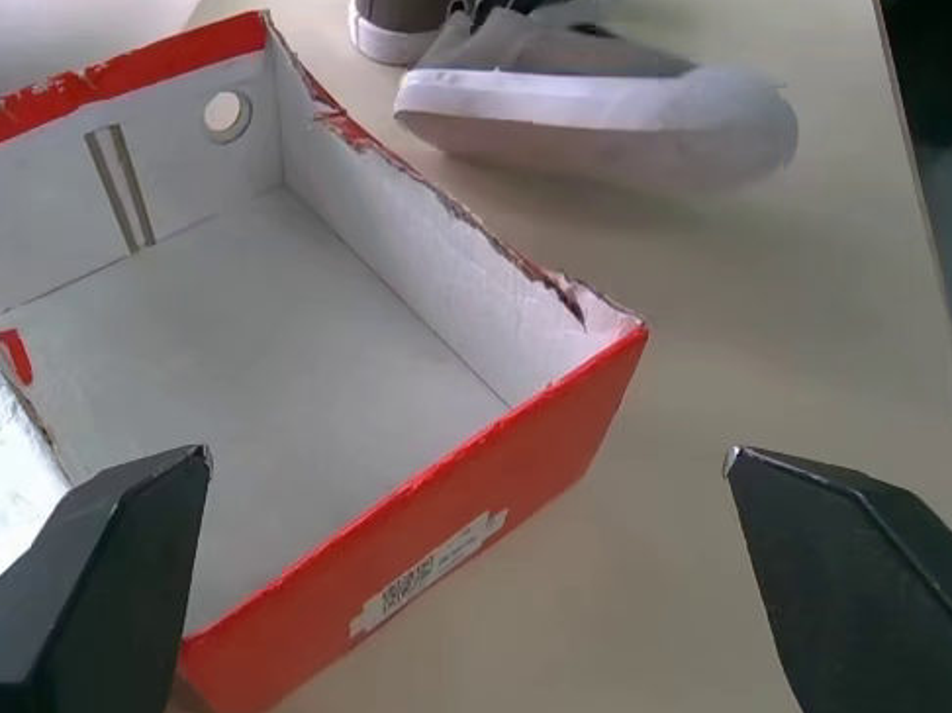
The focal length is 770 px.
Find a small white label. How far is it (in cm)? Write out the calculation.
Position in the image: (457, 549)
Edge pixels: (351, 629), (506, 512)
Apparent size = √((506 - 351)² + (629 - 512)²) = 194 px
Real size ≈ 5.8 cm
Distance = focal length · real size / apparent size = 770 · 5.8 / 194 = 23.0 cm
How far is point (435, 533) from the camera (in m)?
0.21
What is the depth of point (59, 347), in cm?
29.8
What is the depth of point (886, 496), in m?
0.08
